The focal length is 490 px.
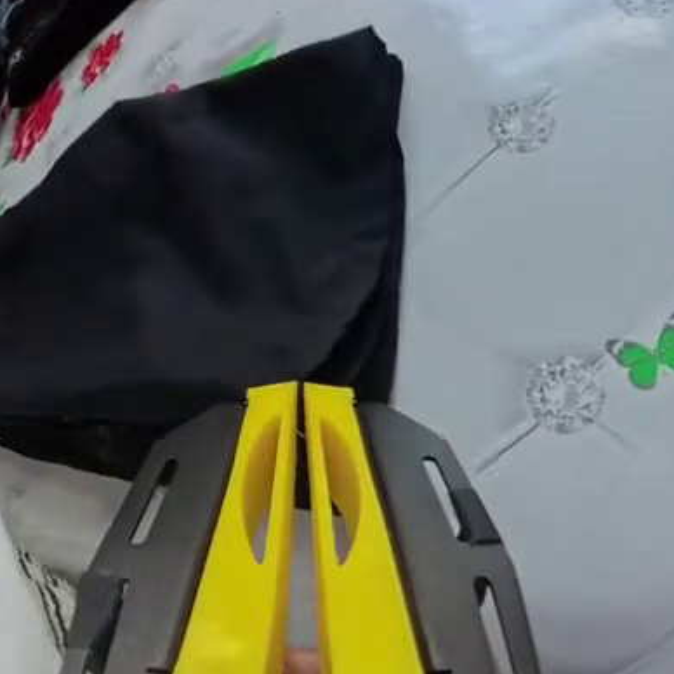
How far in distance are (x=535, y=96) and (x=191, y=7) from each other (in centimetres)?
45.7

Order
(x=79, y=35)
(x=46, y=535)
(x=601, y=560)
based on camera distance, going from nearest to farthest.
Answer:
(x=601, y=560)
(x=46, y=535)
(x=79, y=35)

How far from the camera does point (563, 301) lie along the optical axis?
254 millimetres

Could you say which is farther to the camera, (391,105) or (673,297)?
(391,105)

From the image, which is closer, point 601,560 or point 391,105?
point 601,560

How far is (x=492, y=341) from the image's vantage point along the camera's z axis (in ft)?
0.88

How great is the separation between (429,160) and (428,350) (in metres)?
0.13

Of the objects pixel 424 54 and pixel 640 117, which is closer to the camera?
pixel 640 117

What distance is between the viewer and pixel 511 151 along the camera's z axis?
285 millimetres

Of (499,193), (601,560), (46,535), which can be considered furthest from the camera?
(46,535)

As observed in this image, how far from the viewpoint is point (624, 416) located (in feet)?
0.74

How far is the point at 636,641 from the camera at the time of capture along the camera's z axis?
19.0 cm

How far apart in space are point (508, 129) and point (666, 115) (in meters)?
0.10

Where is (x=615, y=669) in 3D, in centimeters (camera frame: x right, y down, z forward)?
(14.9, 16.1, 19.1)

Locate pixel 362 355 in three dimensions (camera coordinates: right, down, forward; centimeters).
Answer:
(1.5, 1.0, 28.7)

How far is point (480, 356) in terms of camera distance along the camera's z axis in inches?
10.60

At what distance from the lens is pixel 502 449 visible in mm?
251

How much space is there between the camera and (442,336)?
0.28m

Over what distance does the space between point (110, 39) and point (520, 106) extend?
0.64 m

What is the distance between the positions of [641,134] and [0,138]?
3.490ft

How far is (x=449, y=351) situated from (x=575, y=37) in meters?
0.23

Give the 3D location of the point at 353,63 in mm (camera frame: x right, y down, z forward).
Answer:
(16, -201, 333)

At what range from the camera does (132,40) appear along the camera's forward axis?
0.58 metres
